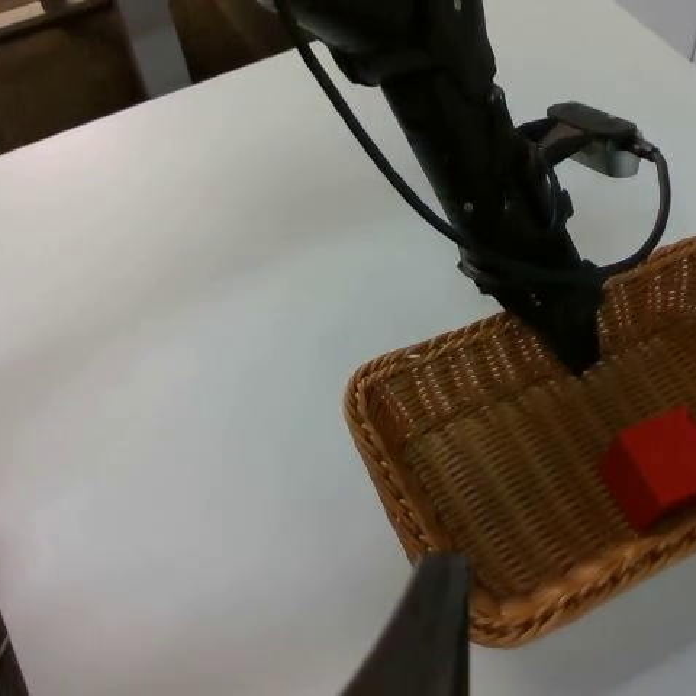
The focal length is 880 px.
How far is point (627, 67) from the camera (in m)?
0.815
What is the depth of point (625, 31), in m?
0.846
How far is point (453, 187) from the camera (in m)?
0.471
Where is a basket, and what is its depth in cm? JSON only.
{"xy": [512, 615], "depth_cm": 47.1}
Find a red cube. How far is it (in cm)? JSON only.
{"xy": [661, 466], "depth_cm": 50.4}
